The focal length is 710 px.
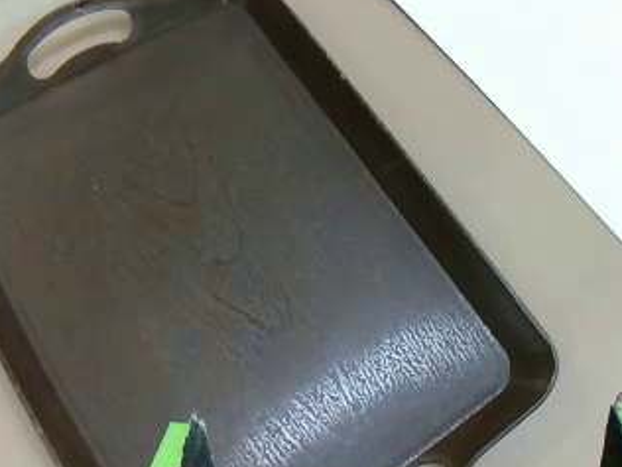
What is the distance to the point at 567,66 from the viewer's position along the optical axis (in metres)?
0.54

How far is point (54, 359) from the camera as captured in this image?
420 millimetres

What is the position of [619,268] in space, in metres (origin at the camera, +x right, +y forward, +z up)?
(0.222, 0.482, -0.027)

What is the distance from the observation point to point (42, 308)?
0.43m

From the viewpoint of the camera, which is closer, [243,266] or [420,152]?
[243,266]

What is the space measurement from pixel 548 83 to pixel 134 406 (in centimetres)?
38.9

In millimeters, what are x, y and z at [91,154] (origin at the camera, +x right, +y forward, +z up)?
(-151, 471, 53)

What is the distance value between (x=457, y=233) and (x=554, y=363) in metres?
0.10

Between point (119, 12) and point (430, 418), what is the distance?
364 millimetres

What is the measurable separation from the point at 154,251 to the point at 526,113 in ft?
0.96

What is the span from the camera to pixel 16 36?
19.74 inches

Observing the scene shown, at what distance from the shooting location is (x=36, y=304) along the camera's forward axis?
0.43 m

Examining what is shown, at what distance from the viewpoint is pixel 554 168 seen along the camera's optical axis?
507mm

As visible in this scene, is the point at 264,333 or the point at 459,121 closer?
the point at 264,333

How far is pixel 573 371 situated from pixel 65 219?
35.3 cm

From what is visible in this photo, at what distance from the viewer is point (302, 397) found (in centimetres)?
42.6

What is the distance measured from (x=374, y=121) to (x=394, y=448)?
214mm

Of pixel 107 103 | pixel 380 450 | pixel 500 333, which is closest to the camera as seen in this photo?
pixel 380 450

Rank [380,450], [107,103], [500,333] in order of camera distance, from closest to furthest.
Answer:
1. [380,450]
2. [500,333]
3. [107,103]

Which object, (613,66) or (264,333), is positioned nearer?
(264,333)

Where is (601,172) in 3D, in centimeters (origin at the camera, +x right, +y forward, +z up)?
(22.0, 51.0, 4.6)

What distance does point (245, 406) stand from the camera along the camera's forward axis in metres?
0.42

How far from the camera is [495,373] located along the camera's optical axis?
441 mm
